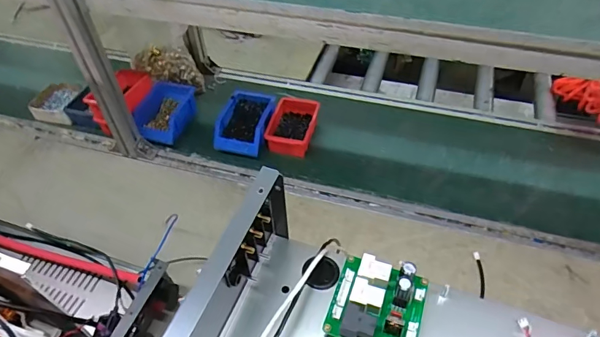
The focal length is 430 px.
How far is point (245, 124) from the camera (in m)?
0.97
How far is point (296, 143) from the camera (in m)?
0.97
